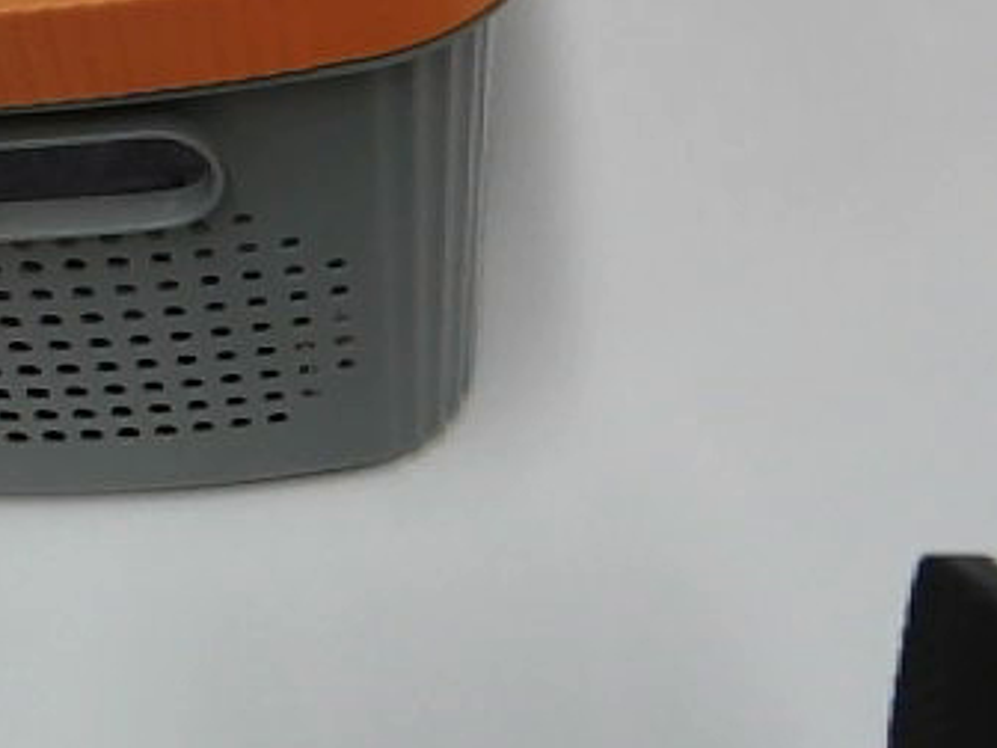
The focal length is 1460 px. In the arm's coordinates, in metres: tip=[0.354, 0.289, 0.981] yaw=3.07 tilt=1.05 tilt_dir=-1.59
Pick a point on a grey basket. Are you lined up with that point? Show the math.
Grey basket: pixel (72, 339)
Spot straight below the gripper: below the image
Gap right in the image ≈ -0.084 m
Gap up in the image ≈ 0.172 m
Image right, in the arm's axes = (cos(yaw), sin(yaw)) = (cos(3.07), sin(3.07)) = (-0.997, 0.072)
Image up, in the arm's axes = (-sin(yaw), cos(yaw)) = (-0.072, -0.997)
Move = gap right × image right + gap up × image up = -0.084 × (-0.997, 0.072) + 0.172 × (-0.072, -0.997) = (0.071, -0.178) m
Goal = tip + move = (0.354, 0.289) + (0.071, -0.178) = (0.425, 0.111) m
Length of the move = √(0.071² + (-0.178)²) = 0.192 m
Lined up (within 0.02 m)? 0.192 ≥ 0.02, so no
